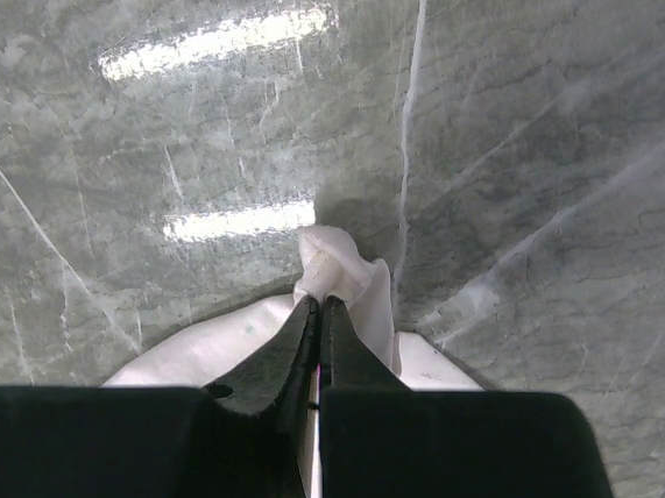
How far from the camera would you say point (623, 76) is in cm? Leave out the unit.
11.3

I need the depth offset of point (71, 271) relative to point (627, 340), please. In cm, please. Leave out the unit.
3.1

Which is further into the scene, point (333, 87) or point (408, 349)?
point (408, 349)

